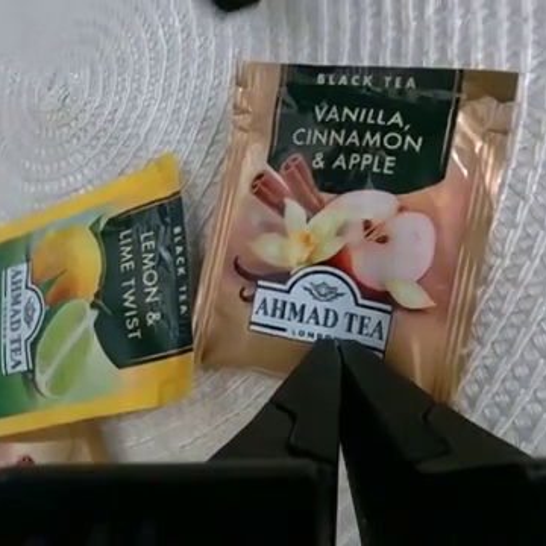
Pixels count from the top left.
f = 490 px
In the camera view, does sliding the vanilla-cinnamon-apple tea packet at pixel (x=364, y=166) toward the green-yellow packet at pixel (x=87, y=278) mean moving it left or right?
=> left
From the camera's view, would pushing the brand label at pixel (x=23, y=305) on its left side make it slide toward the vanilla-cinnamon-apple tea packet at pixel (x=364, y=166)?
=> yes
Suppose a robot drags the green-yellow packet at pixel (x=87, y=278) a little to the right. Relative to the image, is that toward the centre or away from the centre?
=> toward the centre
